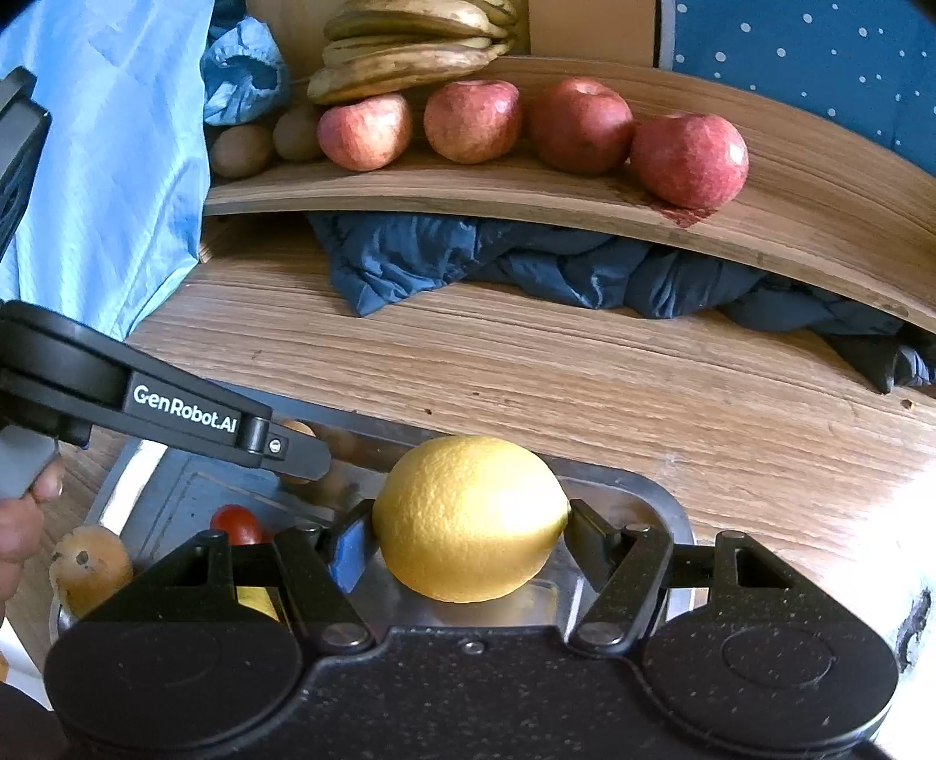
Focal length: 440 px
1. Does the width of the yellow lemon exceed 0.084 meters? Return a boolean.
false
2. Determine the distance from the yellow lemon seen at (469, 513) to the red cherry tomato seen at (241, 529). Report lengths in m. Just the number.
0.124
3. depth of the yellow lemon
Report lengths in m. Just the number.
0.114
